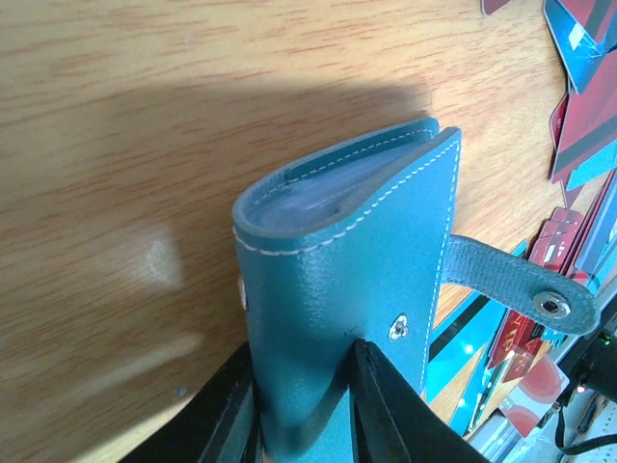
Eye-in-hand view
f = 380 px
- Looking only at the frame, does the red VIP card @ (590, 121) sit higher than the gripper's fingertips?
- yes
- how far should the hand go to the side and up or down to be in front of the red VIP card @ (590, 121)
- 134 mm to the right, 40 mm up
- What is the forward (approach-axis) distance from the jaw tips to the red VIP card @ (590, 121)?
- about 115 mm
